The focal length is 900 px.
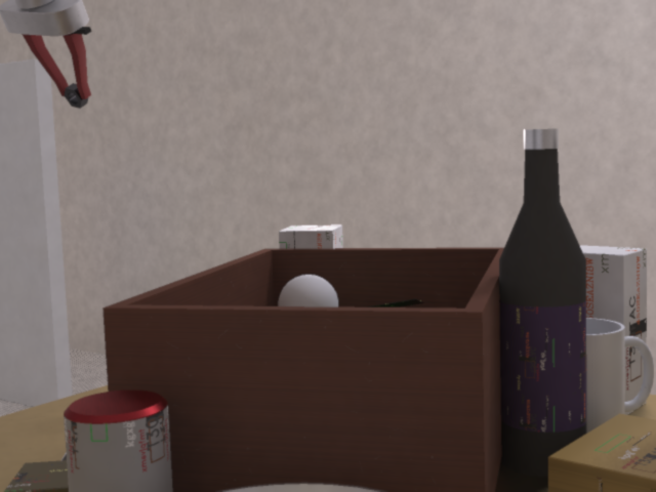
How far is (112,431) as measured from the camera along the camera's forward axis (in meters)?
0.628

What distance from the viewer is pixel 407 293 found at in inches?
41.29

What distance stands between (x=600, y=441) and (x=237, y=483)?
0.983 ft

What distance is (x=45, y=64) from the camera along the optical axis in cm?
109.9

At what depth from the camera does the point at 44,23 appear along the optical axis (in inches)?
40.17

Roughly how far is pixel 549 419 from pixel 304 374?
233mm

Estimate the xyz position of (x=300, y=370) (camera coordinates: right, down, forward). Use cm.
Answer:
(-2.1, 9.5, 68.1)

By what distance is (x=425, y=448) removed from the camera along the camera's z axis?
663 mm

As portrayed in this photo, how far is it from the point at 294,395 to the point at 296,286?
0.981 ft

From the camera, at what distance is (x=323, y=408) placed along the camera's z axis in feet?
2.232

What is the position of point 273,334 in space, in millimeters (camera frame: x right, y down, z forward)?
(-42, 68, 684)

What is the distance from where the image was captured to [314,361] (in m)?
0.678

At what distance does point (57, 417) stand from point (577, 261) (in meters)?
0.601

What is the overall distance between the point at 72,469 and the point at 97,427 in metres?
0.043

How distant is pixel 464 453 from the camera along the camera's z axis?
2.153 ft

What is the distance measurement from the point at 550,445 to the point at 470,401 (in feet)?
0.528

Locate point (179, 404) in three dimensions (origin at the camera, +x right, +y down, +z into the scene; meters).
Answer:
(-0.117, 0.125, 0.710)

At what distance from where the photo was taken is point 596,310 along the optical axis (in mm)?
935
